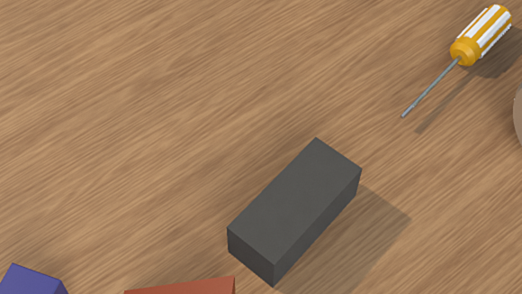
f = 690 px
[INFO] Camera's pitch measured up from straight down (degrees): 34
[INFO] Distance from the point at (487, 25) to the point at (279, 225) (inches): 7.9
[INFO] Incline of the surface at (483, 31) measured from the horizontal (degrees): 8
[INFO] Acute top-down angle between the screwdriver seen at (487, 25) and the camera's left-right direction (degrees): 48
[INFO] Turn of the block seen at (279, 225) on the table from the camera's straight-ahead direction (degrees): 39
